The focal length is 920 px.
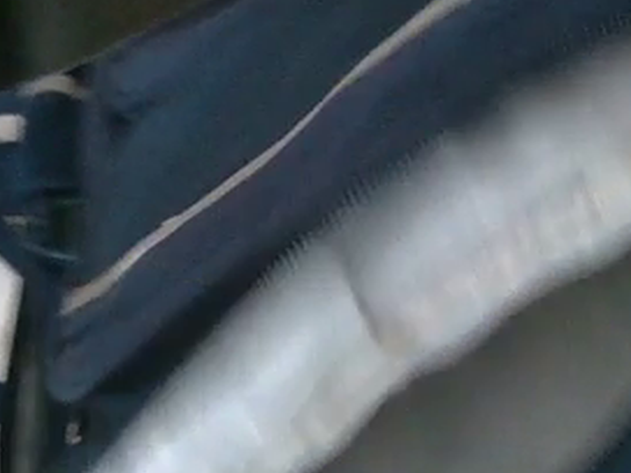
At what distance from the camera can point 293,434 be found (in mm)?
237

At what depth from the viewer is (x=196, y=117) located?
1.130 feet

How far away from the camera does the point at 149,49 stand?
39.2 cm

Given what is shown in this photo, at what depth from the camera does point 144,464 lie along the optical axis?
25.3cm

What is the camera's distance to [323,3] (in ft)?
1.075

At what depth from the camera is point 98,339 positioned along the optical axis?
0.912 ft

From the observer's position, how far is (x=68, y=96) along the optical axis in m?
0.433

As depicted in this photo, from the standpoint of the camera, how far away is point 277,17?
34.3 centimetres
